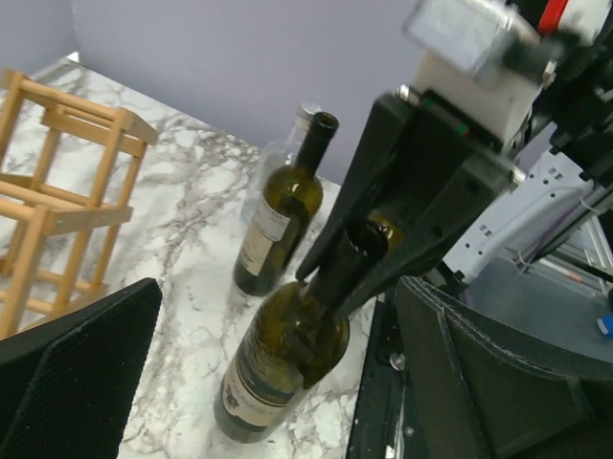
Give the straight-line distance between the bottle at (x=288, y=205) and the tool tip. Use cm. Tell me briefly.
The fingertips are 33.4 cm from the bottle at (x=288, y=205).
